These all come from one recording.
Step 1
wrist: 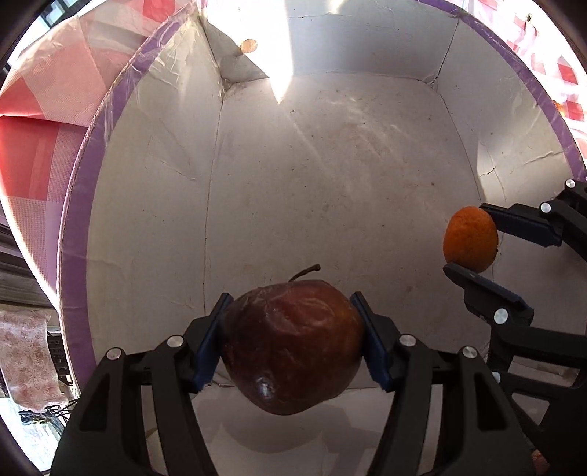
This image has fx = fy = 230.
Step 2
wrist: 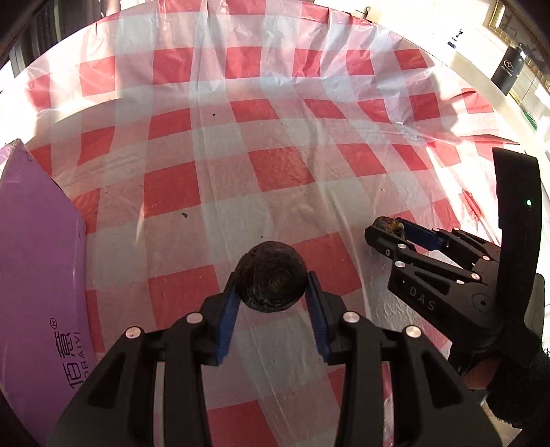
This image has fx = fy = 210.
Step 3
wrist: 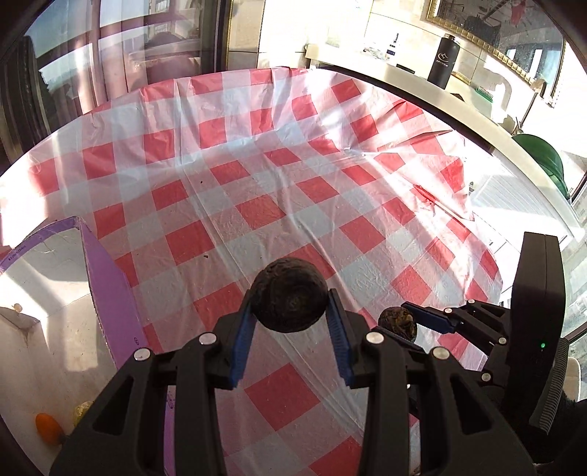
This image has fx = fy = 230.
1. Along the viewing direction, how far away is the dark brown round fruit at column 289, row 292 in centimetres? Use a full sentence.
The dark brown round fruit at column 289, row 292 has a depth from the camera of 10.3 cm.
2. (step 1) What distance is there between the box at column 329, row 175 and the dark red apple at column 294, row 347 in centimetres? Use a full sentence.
Going straight from the box at column 329, row 175 to the dark red apple at column 294, row 347 covers 13.5 cm.
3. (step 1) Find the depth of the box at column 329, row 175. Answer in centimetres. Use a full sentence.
The distance between the lens and the box at column 329, row 175 is 16.8 cm.
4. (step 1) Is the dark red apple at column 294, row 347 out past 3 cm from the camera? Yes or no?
yes
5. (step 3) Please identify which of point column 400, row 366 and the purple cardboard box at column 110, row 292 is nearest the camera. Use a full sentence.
The nearer to the camera, of point column 400, row 366 and the purple cardboard box at column 110, row 292, is point column 400, row 366.
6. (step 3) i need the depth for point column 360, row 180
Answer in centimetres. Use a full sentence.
Along the camera's viewing axis, point column 360, row 180 is 42.3 cm out.
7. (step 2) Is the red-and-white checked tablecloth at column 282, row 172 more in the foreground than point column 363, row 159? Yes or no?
yes
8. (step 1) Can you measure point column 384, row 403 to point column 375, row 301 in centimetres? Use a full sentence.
The 3D distance between point column 384, row 403 and point column 375, row 301 comes to 7.8 cm.
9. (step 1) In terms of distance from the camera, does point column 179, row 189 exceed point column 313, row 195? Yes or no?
no
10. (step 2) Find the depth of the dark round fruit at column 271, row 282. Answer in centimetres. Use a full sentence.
Looking through the camera, the dark round fruit at column 271, row 282 is about 10.2 cm away.
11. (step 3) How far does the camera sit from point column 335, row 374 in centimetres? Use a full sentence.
Measured from the camera, point column 335, row 374 is 20.9 cm away.
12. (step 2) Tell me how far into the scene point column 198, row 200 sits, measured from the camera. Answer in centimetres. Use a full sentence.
The estimated depth of point column 198, row 200 from the camera is 18.3 cm.
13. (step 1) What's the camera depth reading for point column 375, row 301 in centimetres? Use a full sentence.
From the lens, point column 375, row 301 is about 14.6 cm away.
